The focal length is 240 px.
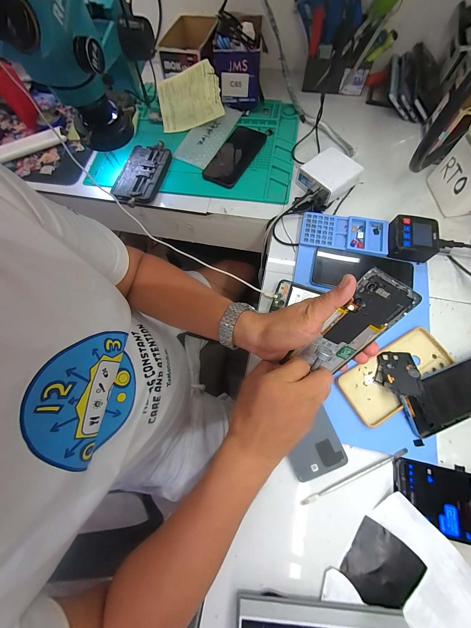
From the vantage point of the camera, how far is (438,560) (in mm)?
283

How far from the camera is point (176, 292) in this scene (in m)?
0.35

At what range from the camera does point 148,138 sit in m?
0.55

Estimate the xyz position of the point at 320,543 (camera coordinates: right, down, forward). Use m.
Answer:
(0.109, 0.295, 0.307)

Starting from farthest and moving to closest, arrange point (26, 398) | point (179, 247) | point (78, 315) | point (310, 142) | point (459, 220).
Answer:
point (179, 247), point (310, 142), point (459, 220), point (78, 315), point (26, 398)

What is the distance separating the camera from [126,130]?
413 mm

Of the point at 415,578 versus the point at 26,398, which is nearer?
the point at 26,398

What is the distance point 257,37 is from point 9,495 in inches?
32.24

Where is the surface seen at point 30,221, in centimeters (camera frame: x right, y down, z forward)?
(-18.9, -8.5, 21.3)

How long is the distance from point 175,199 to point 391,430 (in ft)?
1.81

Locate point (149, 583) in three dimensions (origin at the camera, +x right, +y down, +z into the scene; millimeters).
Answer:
(-85, 265, 231)

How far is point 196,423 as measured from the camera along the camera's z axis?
1.651 feet

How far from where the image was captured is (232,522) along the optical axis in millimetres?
239

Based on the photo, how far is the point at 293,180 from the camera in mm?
498

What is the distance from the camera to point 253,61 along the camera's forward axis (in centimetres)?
48.4

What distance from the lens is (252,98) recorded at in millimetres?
543

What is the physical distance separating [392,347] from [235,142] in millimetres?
825

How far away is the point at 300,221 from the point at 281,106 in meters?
0.33

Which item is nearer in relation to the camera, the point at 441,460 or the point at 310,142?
the point at 441,460

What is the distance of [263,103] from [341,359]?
0.61 meters

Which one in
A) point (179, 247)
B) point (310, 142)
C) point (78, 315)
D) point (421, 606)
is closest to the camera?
point (78, 315)

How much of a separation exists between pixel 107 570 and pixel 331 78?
101.8 centimetres

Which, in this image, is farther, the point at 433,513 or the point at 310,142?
the point at 310,142
